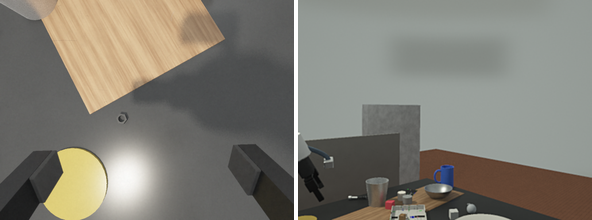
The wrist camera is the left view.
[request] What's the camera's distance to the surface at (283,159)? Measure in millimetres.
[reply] 198 mm
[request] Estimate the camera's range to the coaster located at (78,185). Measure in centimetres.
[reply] 21.0 cm
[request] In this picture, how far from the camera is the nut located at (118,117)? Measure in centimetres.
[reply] 21.1 cm
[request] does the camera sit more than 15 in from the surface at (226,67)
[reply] no
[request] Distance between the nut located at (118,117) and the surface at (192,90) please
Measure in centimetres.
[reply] 10.7 cm
